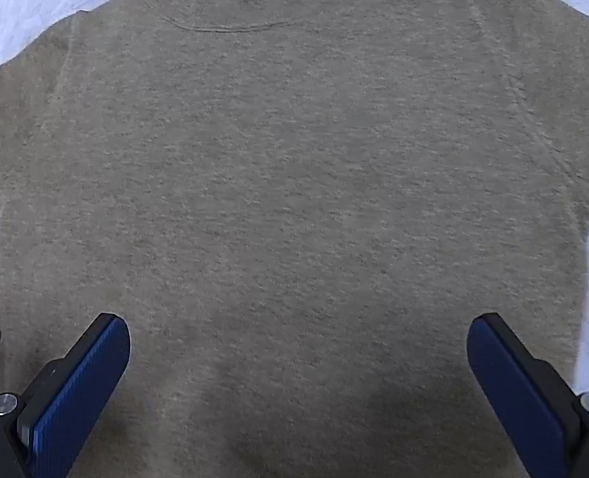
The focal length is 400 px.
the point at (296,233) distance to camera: 21.5 cm
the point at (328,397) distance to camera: 19.7 cm
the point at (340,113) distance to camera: 22.4 cm
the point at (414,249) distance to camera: 20.2 cm
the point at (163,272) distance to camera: 22.7 cm
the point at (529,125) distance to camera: 19.9 cm
